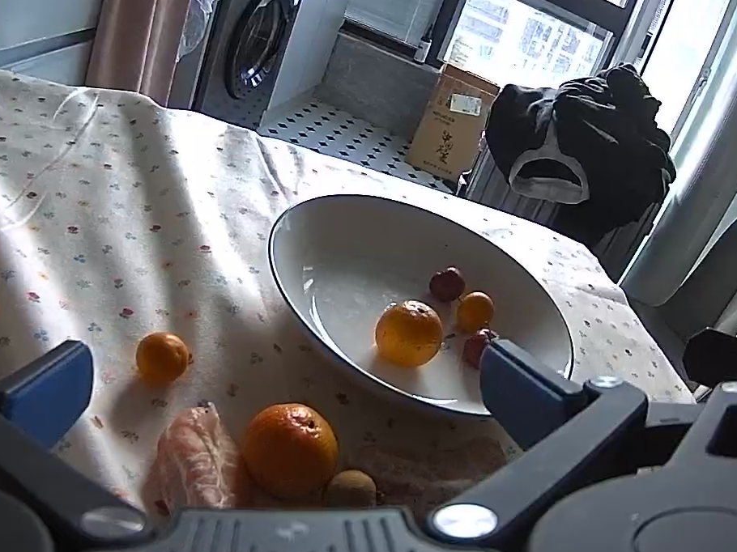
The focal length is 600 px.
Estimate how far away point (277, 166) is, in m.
0.521
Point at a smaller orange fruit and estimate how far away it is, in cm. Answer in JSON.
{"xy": [476, 311], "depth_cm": 37.8}
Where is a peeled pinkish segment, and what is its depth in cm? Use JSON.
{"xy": [195, 460], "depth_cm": 22.5}
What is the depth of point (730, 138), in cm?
105.0
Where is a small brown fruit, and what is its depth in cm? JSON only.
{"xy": [351, 486], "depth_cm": 23.5}
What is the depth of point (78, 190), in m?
0.398
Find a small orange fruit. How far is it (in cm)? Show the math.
Position in the image: (163, 357)
Endpoints: (135, 360), (192, 360)
Span in the image = 192 - 135 = 57 px
Actual span ≈ 2.7 cm
Depth = focal length * actual span / span in the image = 600 * 2.7 / 57 = 28.4 cm
